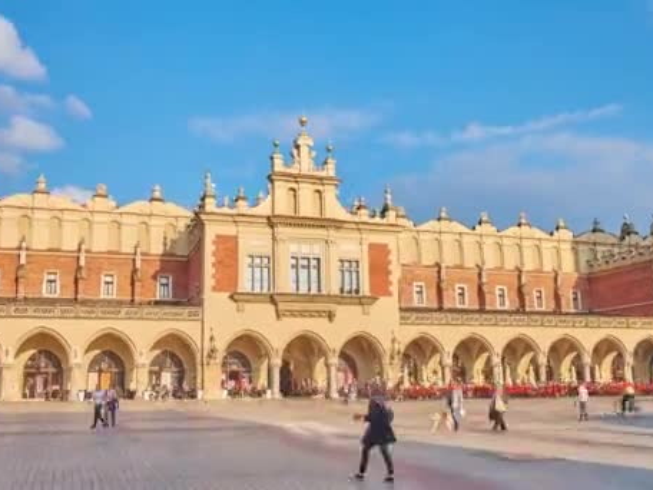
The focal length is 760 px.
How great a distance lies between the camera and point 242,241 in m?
42.9

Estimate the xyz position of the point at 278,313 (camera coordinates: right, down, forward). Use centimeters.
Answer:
(-269, 380, 4240)

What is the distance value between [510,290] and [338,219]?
18.5 metres

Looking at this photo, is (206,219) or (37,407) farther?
(206,219)

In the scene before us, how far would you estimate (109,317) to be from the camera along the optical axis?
128 feet

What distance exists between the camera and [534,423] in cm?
2498

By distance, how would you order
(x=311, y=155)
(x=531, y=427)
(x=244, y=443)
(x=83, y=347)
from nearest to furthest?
(x=244, y=443), (x=531, y=427), (x=83, y=347), (x=311, y=155)

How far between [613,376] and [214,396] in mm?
31225

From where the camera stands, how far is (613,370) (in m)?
56.3

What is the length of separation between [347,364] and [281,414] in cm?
2030

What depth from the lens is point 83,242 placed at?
47315mm

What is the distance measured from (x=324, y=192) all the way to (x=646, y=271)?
2418cm

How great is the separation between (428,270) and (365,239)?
436 inches

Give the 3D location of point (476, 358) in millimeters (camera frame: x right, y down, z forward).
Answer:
(9994, 7613, 51192)

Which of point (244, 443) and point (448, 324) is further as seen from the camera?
point (448, 324)

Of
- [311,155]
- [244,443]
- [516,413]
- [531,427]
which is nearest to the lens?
[244,443]

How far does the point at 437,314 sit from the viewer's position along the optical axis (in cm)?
4608

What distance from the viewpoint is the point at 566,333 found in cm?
4864

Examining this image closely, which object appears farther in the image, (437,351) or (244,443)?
(437,351)

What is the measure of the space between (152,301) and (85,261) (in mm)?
4870

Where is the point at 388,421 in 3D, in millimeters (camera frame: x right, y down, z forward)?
(1017, 2893, 12477)

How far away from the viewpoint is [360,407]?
34.0m

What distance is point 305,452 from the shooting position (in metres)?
16.4
